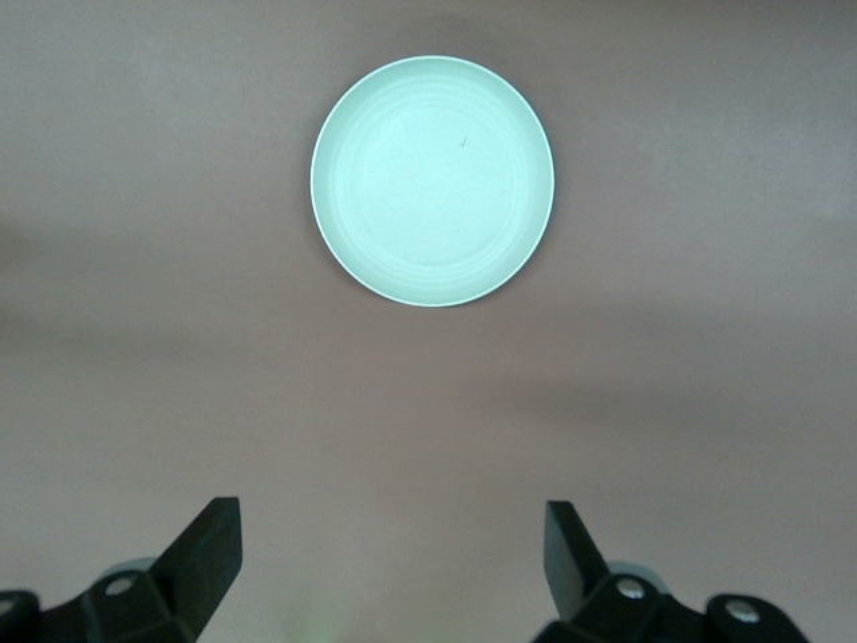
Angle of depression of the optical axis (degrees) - 75 deg
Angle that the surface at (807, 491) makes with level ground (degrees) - 0 deg
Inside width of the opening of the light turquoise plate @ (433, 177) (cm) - 21.5 cm
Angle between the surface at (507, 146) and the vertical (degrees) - 81 deg
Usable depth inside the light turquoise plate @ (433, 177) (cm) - 1.5 cm
